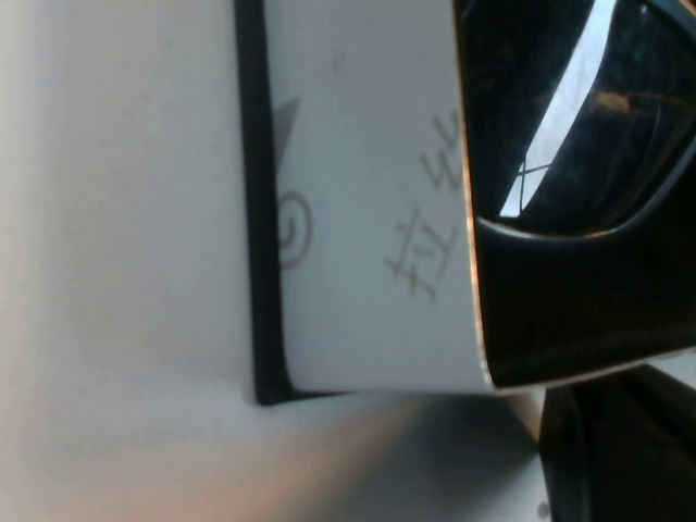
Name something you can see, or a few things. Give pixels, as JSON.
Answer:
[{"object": "glasses", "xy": [576, 121]}]

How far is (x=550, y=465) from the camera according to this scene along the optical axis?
106mm

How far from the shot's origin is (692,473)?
8.0 centimetres

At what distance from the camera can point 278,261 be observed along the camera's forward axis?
92mm

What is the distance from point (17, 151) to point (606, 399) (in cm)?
8.4

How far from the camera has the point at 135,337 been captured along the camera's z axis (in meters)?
0.081

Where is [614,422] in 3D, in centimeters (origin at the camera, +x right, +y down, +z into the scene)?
(3.7, 2.1, 8.9)

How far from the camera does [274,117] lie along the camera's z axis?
9.2cm

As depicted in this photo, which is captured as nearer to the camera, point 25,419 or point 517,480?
point 25,419

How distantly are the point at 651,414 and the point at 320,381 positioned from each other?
0.046 m

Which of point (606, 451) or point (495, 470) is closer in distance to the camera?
point (606, 451)

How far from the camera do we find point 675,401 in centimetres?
9.3

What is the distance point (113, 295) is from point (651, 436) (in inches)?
2.79

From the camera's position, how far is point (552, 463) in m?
0.105

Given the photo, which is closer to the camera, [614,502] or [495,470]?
[614,502]

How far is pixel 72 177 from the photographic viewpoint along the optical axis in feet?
0.261

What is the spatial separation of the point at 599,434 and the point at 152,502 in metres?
0.058

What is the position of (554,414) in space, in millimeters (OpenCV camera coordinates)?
(34, 23, 106)
